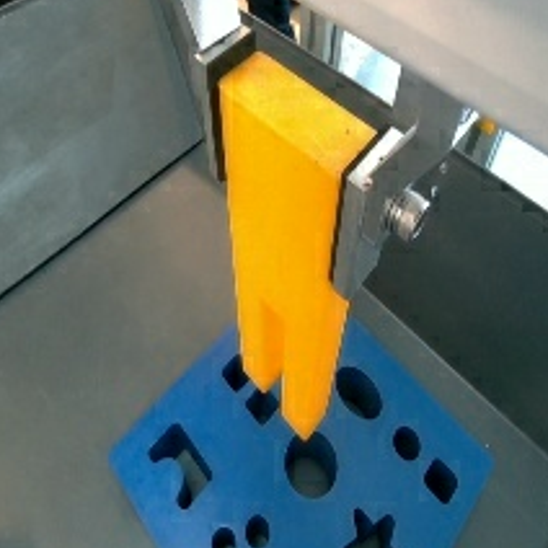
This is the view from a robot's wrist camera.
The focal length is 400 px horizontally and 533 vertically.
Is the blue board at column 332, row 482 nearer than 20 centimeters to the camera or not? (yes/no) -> no
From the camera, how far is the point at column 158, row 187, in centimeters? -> 55.7
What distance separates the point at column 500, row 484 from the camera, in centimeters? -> 37.0
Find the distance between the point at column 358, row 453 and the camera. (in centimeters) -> 33.1
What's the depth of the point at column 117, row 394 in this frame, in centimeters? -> 40.4
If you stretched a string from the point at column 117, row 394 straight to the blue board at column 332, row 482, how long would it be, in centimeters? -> 22.3
